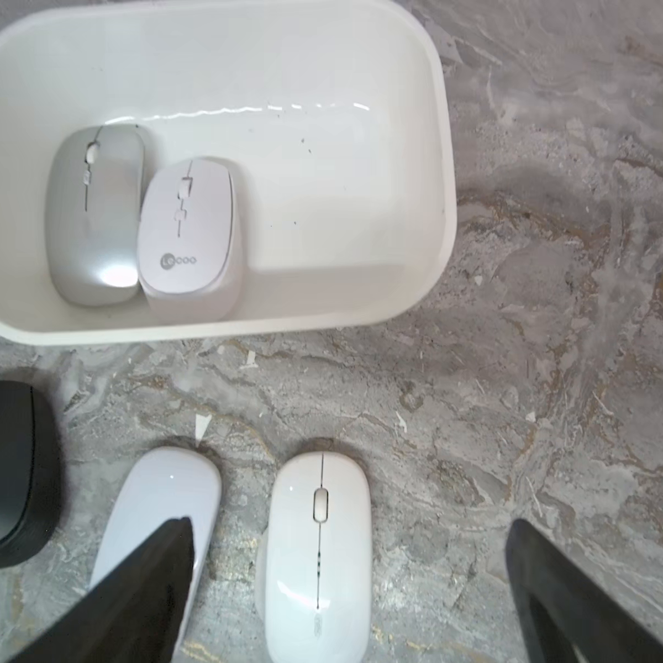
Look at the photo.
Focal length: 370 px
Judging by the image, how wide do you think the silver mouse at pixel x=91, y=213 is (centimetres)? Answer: 5 cm
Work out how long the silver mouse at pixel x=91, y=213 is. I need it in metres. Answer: 0.11 m
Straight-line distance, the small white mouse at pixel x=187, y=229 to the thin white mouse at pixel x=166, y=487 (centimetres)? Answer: 14 cm
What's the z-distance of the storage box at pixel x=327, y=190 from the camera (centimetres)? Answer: 25 cm
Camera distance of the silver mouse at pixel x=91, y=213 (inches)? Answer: 9 in
